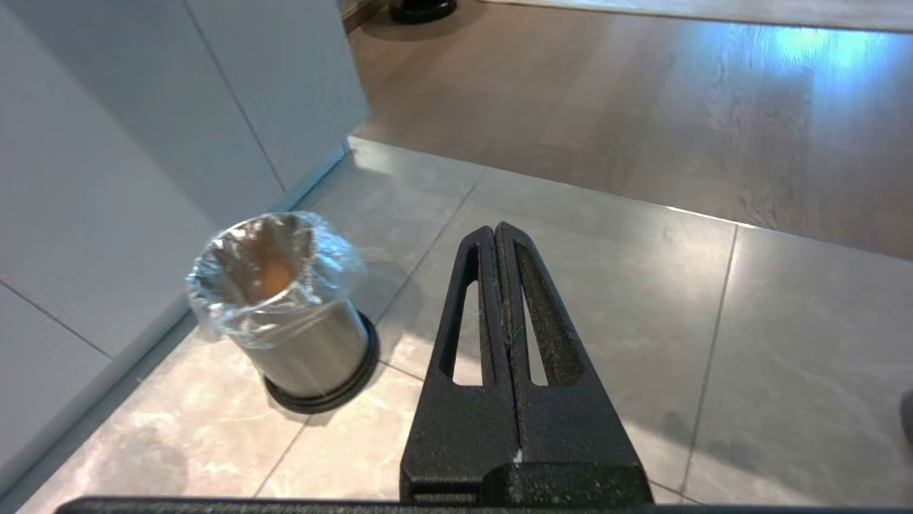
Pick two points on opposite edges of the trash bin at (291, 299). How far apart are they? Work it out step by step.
Physical size ~ 35.6 cm
Opposite edges: (224, 231), (368, 378)
Apparent size = sqrt((368 - 224)**2 + (378 - 231)**2) = 206 px
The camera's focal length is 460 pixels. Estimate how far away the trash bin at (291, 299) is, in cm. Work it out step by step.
Distance from the camera = focal length * physical size / apparent size = 460 * 35.6 / 206 = 79.5 cm
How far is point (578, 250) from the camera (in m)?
0.971
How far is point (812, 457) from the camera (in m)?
0.662
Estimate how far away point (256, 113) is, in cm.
92.9
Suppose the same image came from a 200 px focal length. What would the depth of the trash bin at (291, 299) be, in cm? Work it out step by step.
Distance from the camera = focal length * physical size / apparent size = 200 * 35.6 / 206 = 34.6 cm
